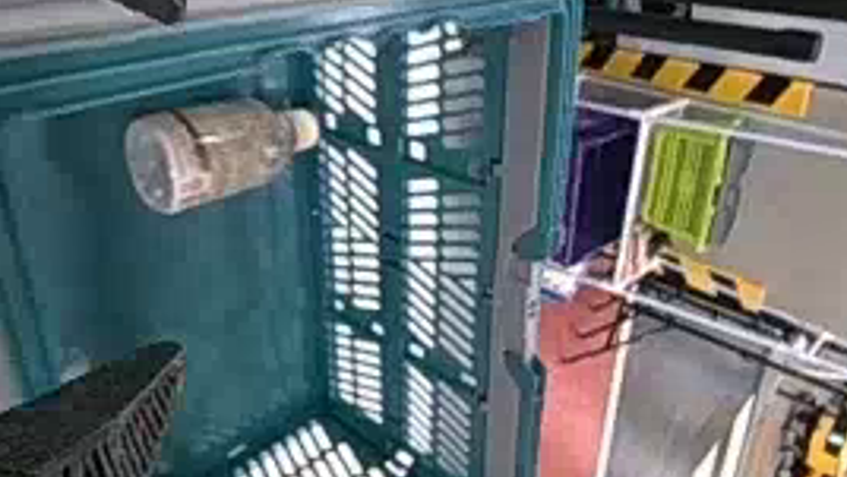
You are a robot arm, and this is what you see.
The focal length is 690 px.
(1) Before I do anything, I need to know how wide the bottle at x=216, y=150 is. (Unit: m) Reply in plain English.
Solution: Side to side, the width of the bottle at x=216, y=150 is about 0.061 meters.
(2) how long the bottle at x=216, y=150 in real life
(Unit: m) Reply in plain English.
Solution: Based on the photo, the length of the bottle at x=216, y=150 is estimated at 0.137 meters.
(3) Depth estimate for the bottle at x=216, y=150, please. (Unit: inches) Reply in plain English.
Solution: The bottle at x=216, y=150 appears at a camera distance of 17.5 inches.
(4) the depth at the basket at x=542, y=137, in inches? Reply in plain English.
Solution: The basket at x=542, y=137 lies at roughly 16.2 inches from the camera.
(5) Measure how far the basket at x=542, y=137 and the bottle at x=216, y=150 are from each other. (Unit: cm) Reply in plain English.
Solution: The estimated distance from the bottle at x=216, y=150 to the basket at x=542, y=137 is 21.0 centimeters.
